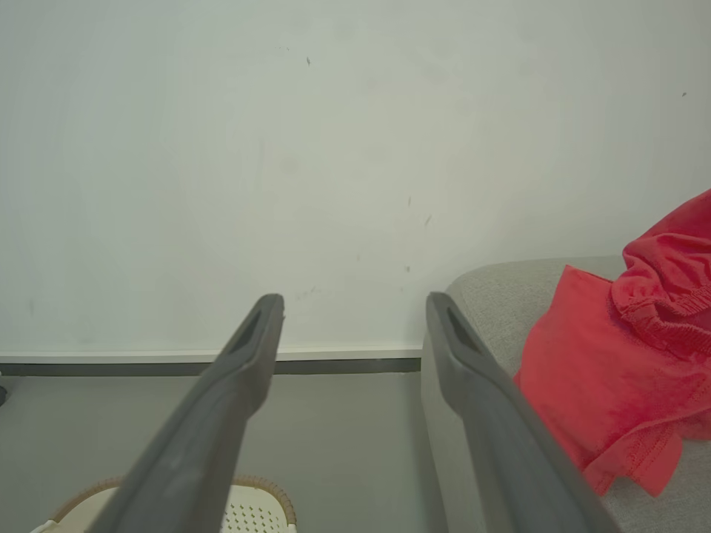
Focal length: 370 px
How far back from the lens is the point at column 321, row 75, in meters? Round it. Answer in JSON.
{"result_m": 0.51}
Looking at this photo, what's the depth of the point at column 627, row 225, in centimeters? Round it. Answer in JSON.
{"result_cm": 59}
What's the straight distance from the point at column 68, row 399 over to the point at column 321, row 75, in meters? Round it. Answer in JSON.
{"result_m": 0.80}
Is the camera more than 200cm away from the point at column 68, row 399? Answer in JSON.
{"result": false}
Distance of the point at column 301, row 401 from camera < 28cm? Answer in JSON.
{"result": false}
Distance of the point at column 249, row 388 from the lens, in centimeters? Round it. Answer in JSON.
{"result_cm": 8}
